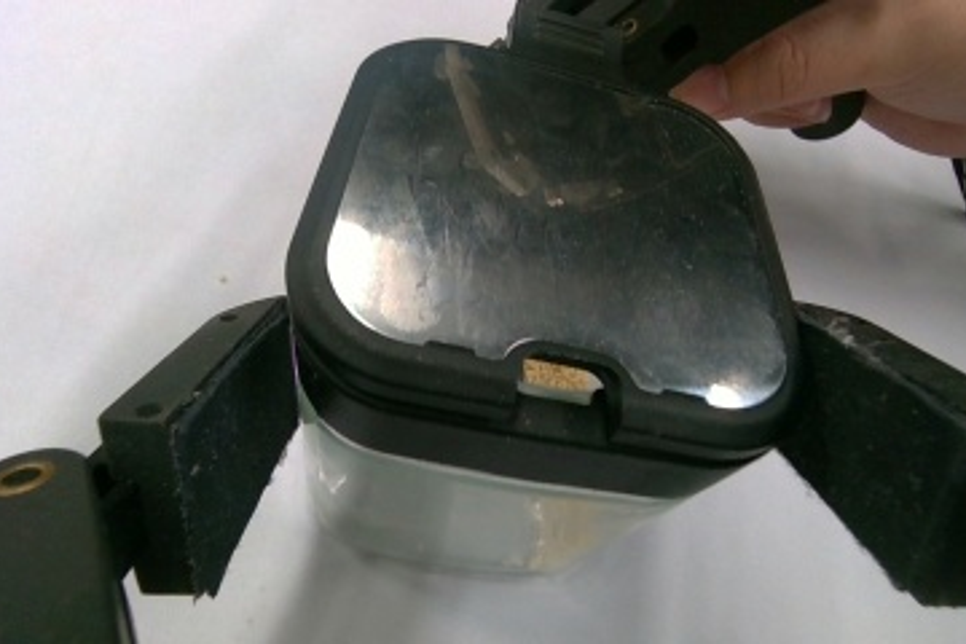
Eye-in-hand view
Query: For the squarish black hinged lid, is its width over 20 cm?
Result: no
